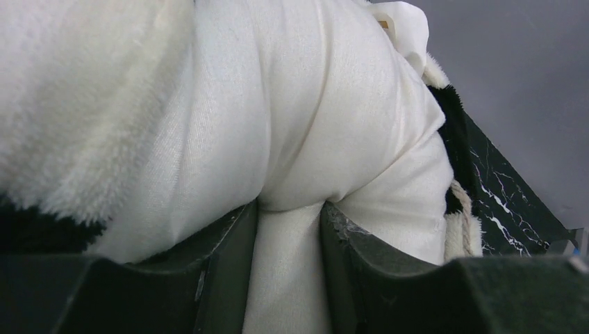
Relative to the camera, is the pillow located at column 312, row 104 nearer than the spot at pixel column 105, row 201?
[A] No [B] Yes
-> A
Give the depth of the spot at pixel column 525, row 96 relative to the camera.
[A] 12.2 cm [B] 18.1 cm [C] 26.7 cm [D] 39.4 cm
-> D
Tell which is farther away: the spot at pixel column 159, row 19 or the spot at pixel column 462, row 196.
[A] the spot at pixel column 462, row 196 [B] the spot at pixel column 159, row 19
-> A
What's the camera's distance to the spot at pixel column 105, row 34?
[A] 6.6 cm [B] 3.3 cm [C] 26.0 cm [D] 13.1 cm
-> A
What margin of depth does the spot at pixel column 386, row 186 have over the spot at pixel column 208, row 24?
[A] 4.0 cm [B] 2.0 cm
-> A
